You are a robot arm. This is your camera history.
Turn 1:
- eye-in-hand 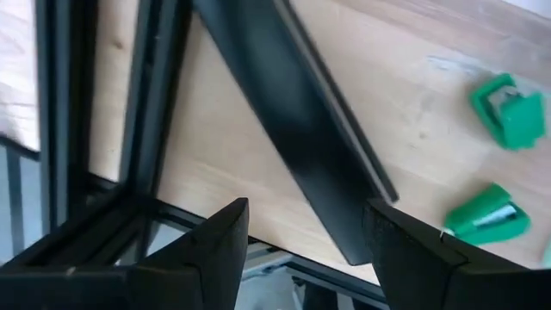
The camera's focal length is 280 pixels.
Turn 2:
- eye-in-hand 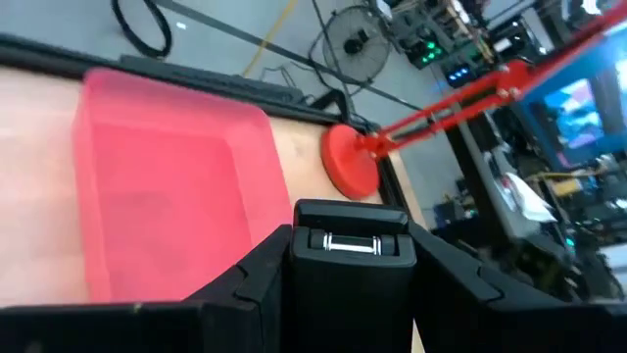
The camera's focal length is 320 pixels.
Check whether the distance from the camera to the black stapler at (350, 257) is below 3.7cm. No
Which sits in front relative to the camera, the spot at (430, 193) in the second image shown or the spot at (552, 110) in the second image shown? The spot at (552, 110) in the second image shown
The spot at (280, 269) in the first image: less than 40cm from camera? Yes
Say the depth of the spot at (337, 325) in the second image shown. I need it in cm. 8cm
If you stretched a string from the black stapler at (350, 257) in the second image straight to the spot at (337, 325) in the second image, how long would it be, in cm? 2cm
